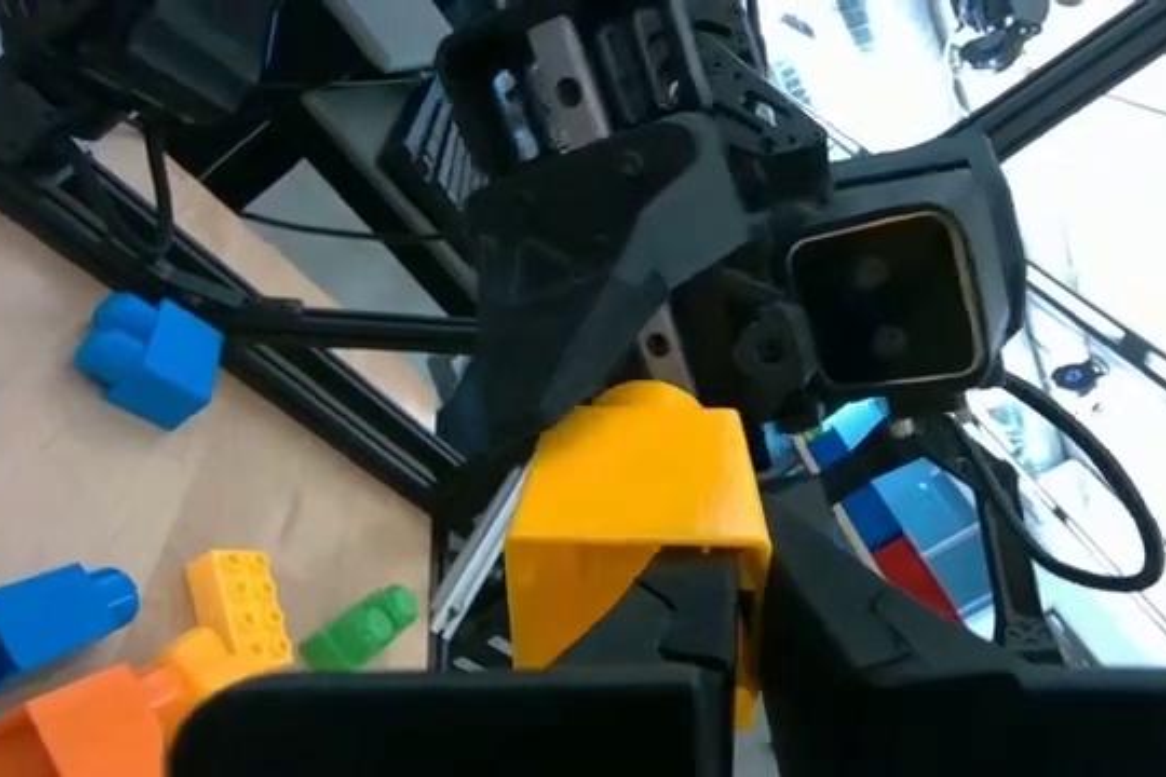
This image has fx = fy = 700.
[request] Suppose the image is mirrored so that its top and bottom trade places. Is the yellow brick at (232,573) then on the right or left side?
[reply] left
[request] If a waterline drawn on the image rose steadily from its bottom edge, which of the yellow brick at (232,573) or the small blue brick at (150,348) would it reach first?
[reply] the yellow brick
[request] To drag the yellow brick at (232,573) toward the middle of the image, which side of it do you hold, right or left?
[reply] right
